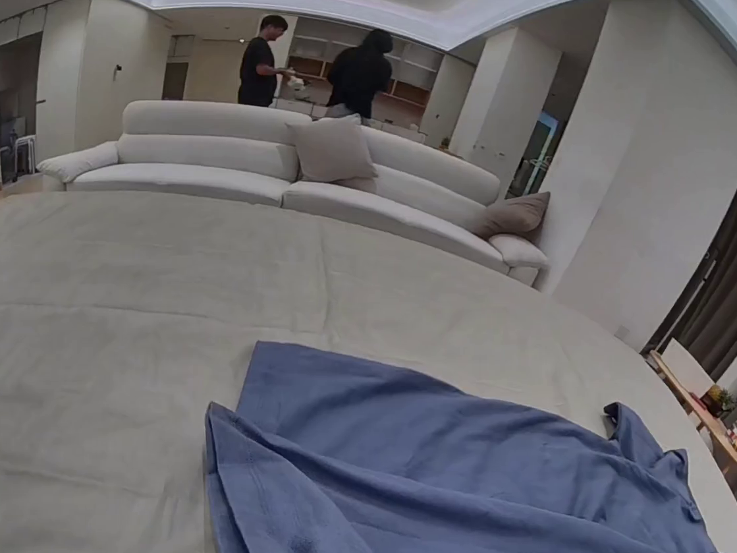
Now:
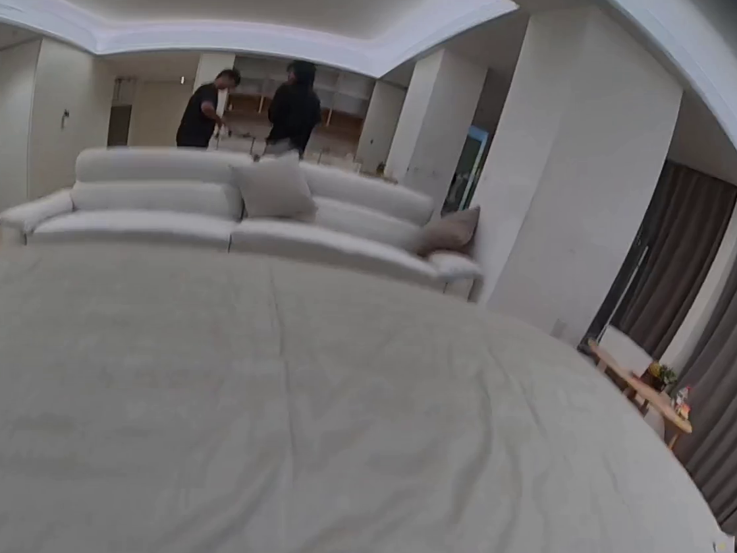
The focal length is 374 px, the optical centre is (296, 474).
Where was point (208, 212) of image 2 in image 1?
[261, 172]
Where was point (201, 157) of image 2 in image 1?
[255, 113]
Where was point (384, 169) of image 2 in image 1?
[448, 145]
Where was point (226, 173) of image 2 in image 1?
[282, 131]
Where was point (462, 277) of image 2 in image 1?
[527, 264]
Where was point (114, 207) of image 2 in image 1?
[162, 160]
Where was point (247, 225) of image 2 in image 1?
[301, 186]
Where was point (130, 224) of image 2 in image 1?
[176, 177]
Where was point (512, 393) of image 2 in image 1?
[588, 403]
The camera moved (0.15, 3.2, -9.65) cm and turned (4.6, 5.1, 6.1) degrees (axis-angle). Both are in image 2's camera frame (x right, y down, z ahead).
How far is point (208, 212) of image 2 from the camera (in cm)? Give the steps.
Same point in image 1: (261, 172)
Lens distortion: too large to triangulate
Estimated depth ≈ 186.3 cm
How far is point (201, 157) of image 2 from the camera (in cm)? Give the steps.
Same point in image 1: (255, 113)
Lens distortion: too large to triangulate
Estimated depth ≈ 170.6 cm
